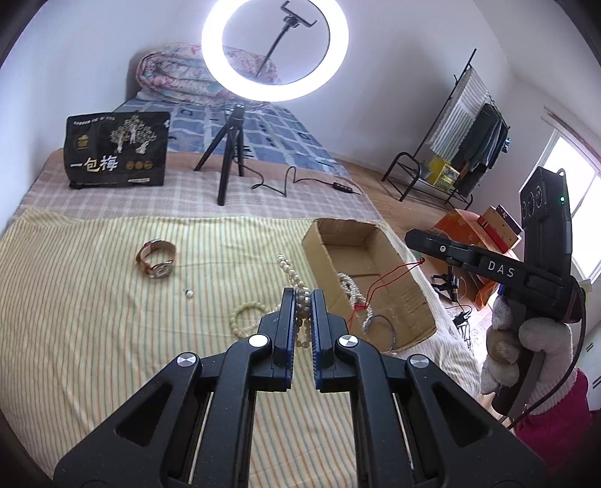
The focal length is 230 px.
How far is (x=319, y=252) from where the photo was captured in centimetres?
37.1

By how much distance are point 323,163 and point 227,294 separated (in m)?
0.708

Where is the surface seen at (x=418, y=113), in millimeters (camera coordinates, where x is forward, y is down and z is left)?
(1845, -1217, -1161)

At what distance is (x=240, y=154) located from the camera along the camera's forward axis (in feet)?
1.610

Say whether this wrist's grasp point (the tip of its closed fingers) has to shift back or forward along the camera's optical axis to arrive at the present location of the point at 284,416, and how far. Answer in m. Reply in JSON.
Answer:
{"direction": "forward", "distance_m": 0.081}

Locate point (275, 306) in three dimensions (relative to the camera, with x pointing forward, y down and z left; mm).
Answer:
(325, 101, 37)

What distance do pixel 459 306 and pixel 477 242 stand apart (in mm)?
561

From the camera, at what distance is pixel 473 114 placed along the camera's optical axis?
61.07 inches

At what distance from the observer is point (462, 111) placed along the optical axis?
150.3 cm

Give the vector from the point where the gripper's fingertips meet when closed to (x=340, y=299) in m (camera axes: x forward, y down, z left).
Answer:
(0.187, 0.054, -0.055)

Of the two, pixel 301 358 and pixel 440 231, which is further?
pixel 440 231

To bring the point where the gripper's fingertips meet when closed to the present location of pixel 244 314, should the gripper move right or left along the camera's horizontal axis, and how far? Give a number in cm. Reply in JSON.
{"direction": "left", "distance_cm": 7.7}

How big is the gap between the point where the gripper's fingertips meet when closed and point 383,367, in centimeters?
7.6

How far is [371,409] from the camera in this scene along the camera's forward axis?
0.042 m

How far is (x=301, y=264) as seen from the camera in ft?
1.328

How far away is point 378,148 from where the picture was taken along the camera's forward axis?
2059 millimetres

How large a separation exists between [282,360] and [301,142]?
105.3 centimetres

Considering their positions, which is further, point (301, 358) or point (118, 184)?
point (118, 184)

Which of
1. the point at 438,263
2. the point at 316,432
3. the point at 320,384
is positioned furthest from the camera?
the point at 438,263

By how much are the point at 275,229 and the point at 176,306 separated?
0.239 meters

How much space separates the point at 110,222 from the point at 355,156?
2094 mm

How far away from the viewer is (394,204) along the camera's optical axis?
1.781 m

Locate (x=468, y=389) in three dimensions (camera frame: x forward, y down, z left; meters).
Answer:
(0.314, 0.328, -0.358)

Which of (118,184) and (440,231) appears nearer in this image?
(118,184)

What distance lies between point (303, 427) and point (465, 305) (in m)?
1.418

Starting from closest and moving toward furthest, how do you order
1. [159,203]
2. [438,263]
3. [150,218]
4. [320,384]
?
[320,384] → [150,218] → [159,203] → [438,263]

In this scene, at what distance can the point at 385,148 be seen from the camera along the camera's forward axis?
2.078 m
